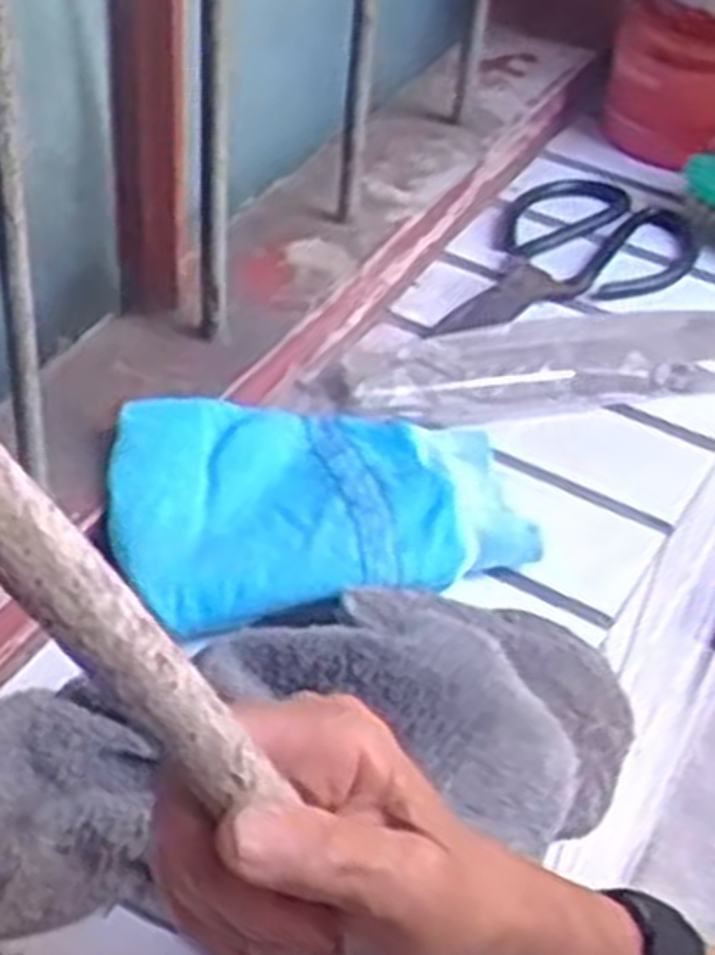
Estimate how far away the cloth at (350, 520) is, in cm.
59.6
